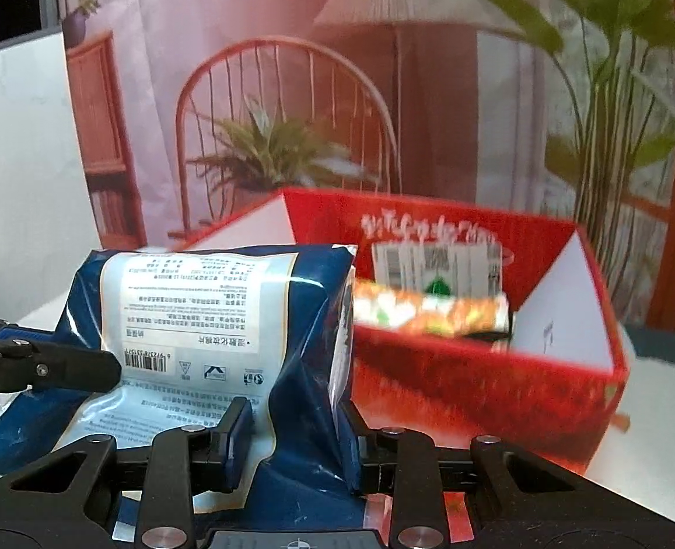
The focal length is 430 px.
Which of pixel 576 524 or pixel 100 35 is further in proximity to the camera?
pixel 100 35

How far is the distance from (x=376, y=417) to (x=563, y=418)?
11.0cm

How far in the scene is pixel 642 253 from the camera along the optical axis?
50.1 centimetres

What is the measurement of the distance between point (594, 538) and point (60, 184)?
1299 mm

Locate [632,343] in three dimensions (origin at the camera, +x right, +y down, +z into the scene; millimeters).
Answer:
(343, 72, 415)

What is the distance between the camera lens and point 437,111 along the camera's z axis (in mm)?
560

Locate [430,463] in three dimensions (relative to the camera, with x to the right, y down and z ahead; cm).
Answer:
(1.9, 3.7, 8.0)

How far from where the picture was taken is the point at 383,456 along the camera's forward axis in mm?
92

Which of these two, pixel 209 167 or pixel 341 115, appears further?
pixel 209 167

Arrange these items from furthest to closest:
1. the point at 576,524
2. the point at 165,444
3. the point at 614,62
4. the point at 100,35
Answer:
the point at 100,35 → the point at 614,62 → the point at 165,444 → the point at 576,524

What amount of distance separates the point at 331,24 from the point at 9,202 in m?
1.004

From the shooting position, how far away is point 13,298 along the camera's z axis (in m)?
1.046

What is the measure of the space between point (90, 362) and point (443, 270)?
357mm

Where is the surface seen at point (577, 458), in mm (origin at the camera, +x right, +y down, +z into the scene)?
(139, 100, 204)

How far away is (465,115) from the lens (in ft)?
1.799

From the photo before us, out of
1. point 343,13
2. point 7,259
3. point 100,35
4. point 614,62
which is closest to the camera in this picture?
point 614,62

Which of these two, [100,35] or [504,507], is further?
[100,35]

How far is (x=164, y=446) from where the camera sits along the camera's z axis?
8.1cm

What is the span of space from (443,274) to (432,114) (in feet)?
0.832

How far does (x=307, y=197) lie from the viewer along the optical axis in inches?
18.40

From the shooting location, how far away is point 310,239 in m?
0.486

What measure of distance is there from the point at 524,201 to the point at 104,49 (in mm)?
839

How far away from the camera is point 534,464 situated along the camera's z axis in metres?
0.076
